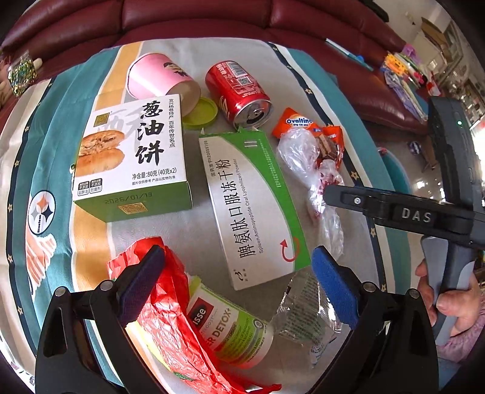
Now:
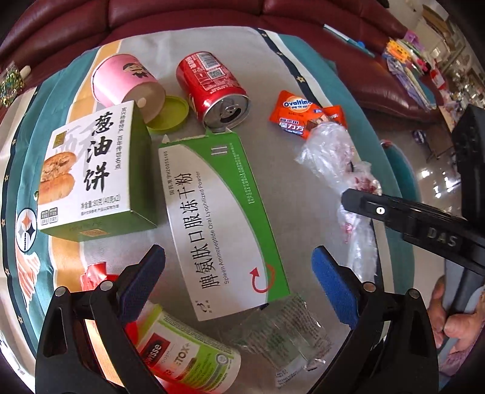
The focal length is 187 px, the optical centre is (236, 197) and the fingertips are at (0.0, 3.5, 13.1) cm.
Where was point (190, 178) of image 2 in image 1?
[228, 164]
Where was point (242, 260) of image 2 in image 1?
[273, 233]
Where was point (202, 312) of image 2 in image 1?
[239, 281]
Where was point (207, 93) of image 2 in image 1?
[239, 97]
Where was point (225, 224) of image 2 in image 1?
[259, 202]
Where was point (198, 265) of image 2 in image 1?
[237, 236]
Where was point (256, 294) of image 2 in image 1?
[285, 263]
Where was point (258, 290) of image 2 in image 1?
[287, 259]
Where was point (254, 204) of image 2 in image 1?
[281, 188]
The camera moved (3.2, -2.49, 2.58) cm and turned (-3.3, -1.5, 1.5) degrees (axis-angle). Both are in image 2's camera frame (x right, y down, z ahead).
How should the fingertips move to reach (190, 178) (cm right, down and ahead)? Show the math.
Match in image 1: (228, 164)
Lens distortion: small
Without the rotation = (228, 164) rotated by (3.3, 1.5, -1.5) degrees = (232, 153)
Disparity in x = 232 - 190 = 42 px
Pixels from centre = 232 - 236 = -4 px
Depth = (focal length × move right - pixels from centre × move ahead) / disparity = (187 × 3.2 - (-4) × 2.58) / 42 = (598.4 - (-10.32)) / 42 = 608.72 / 42 = 14.5 cm
Right of the camera = (x - centre x) × depth / focal length = (190 - 236) × 14.5 / 187 = -3.6 cm
Down from the camera = (y - centre y) × depth / focal length = (178 - 197) × 14.5 / 187 = -1.5 cm
From the fingertips = (right, down, depth) - fingertips = (-3.6, -1.5, 14.5) - (0.0, 3.5, 13.1) = (-3.6, -5.0, 1.4) cm
Between the fingers? no
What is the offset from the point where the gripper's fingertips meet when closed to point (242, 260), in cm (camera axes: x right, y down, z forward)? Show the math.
Match in image 1: (273, 233)
Lens distortion: small
Without the rotation = (273, 233) rotated by (3.3, 1.5, -1.5) degrees = (279, 221)
Disparity in y = 221 - 260 = -39 px
Pixels from centre = 221 - 197 = 24 px
Depth = (focal length × move down - pixels from centre × move ahead) / disparity = (187 × (-2.49) - 24 × 2.58) / (-39) = (-465.63 - 61.92) / (-39) = -527.55 / (-39) = 13.5 cm
Right of the camera ≈ 0.4 cm
Down from the camera ≈ 4.8 cm
From the fingertips = (right, down, depth) - fingertips = (0.4, 4.8, 13.5) - (0.0, 3.5, 13.1) = (0.4, 1.3, 0.4) cm
Between the fingers? maybe
